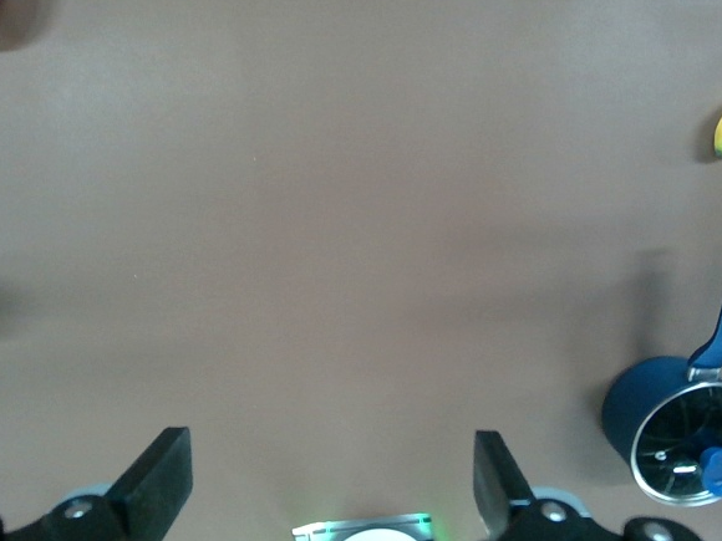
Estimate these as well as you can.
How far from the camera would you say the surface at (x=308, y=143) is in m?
0.535 metres
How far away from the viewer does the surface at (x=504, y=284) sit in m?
0.589 metres
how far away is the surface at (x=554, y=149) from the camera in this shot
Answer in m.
0.544 metres
